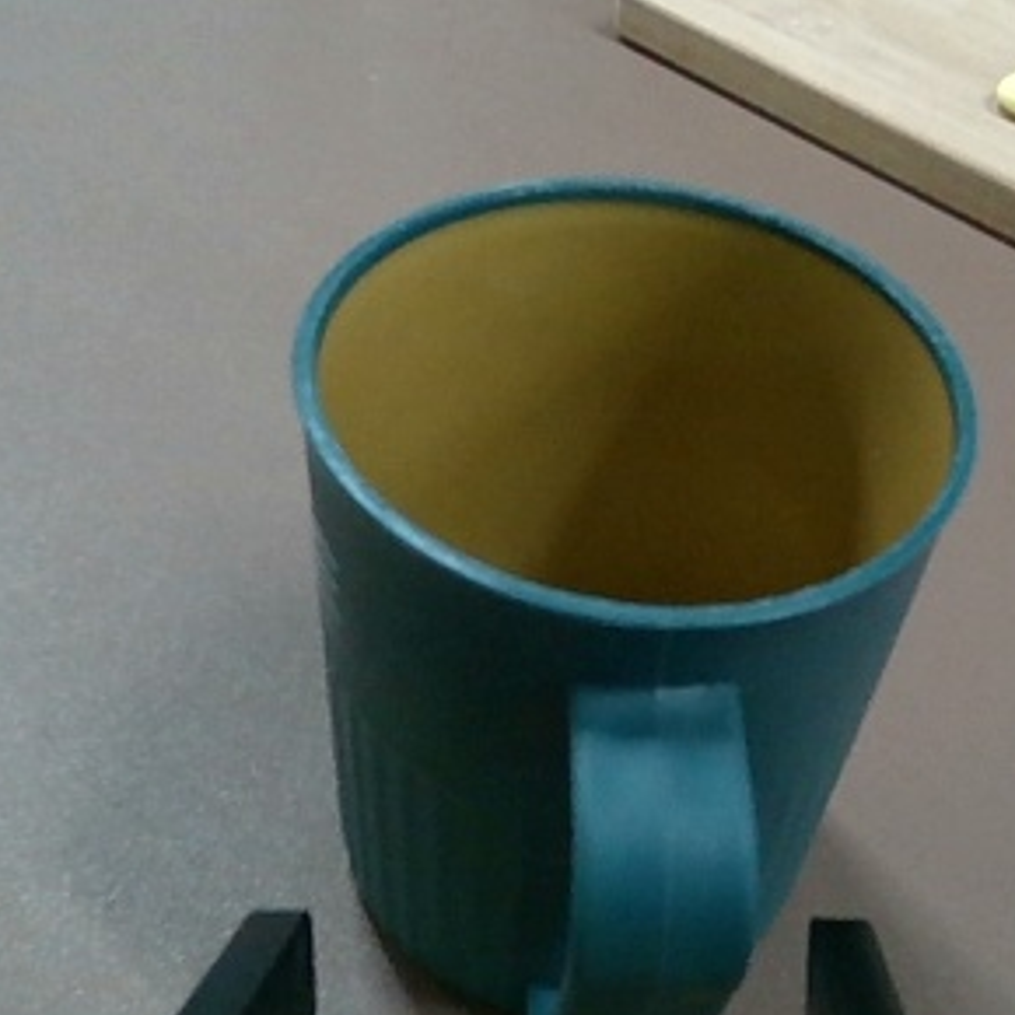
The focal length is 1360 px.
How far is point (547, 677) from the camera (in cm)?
13.9
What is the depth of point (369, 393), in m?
0.183
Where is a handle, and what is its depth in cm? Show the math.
Pixel: (659, 936)
Opposite edges: (570, 917), (753, 945)
Span in the image = √((753 - 570)² + (945 - 917)²) = 185 px
Real span ≈ 1.8 cm
Distance from the camera = focal length · real span / span in the image = 1360 · 1.8 / 185 = 13.2 cm
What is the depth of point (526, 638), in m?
0.136
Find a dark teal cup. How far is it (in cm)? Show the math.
Pixel: (645, 439)
Opposite edges: (399, 948), (722, 196)
Span in the image = √((722 - 399)² + (948 - 196)²) = 818 px
Real span ≈ 11.8 cm
Distance from the camera = focal length · real span / span in the image = 1360 · 11.8 / 818 = 19.6 cm
